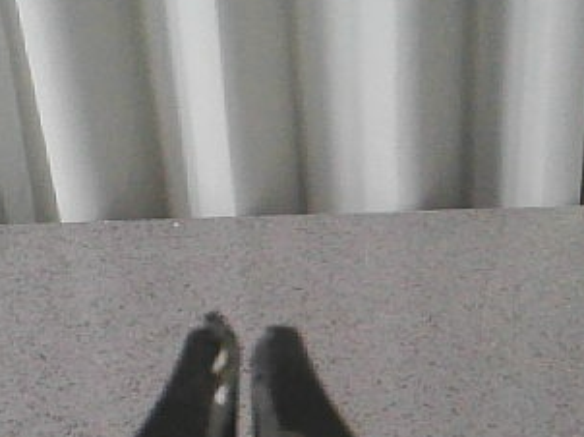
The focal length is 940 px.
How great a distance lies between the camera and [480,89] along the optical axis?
0.72 metres

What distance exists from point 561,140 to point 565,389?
0.22 meters

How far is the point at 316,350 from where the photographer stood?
61.3cm

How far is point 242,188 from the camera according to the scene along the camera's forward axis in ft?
2.46

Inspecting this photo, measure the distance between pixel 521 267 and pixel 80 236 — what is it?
334 millimetres

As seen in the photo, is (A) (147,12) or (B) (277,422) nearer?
(B) (277,422)

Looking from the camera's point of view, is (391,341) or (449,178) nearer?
(391,341)

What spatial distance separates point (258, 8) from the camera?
0.68 meters

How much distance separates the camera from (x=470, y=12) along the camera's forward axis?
2.254ft

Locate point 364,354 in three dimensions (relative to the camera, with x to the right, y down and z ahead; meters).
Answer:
(0.045, 0.085, 0.607)

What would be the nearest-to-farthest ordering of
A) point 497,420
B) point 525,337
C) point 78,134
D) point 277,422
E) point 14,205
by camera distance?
1. point 277,422
2. point 497,420
3. point 525,337
4. point 78,134
5. point 14,205

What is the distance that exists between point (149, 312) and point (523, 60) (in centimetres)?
32.1

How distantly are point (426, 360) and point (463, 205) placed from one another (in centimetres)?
20.7

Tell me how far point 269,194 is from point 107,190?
133 millimetres

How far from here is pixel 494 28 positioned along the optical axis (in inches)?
27.05

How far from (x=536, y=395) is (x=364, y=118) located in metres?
0.25

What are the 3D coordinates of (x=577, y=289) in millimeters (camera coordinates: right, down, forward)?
(189, 46, 650)

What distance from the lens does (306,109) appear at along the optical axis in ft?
2.40

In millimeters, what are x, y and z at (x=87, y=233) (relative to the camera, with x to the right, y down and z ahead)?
(-163, 12, 750)

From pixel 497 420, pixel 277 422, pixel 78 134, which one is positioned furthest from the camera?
pixel 78 134

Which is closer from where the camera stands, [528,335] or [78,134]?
[528,335]

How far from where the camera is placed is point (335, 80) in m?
0.71

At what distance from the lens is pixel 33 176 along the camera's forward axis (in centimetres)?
78.1
